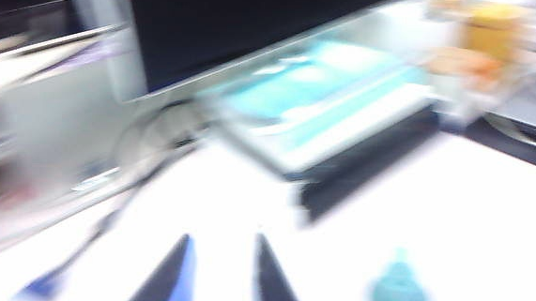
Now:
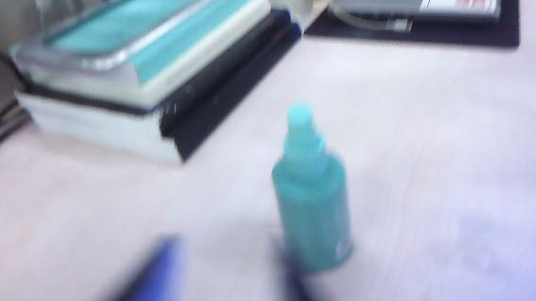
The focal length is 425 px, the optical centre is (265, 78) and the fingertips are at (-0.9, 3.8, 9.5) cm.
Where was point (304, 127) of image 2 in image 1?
[403, 268]
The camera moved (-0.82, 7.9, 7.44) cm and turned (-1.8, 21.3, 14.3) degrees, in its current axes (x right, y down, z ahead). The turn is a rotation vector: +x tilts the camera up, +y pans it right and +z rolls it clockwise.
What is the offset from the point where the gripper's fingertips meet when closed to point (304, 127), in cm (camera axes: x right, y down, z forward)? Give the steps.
Match in image 1: (403, 268)
Lens distortion: small
With the camera's turn undone = (403, 268) rotated by (1.8, -21.3, -14.3) degrees = (279, 223)
Parallax in y = 223 − 127 = 96 px
Pixels from centre = 223 − 78 = 145 px
Depth = (focal length × move down − pixels from centre × move ahead) / parallax = (425 × 7.9 − 145 × 7.44) / 96 = (3357.5 − 1078.8) / 96 = 2278.7 / 96 = 23.7 cm
Right of the camera = (x − centre x) × depth / focal length = (304 − 265) × 23.7 / 425 = 2.2 cm
Down from the camera = (y − centre y) × depth / focal length = (127 − 78) × 23.7 / 425 = 2.7 cm
Offset = (right, down, depth) − fingertips = (2.2, 2.7, 23.7) − (-0.9, 3.8, 9.5) = (3.1, -1.1, 14.2) cm
Between the fingers? no
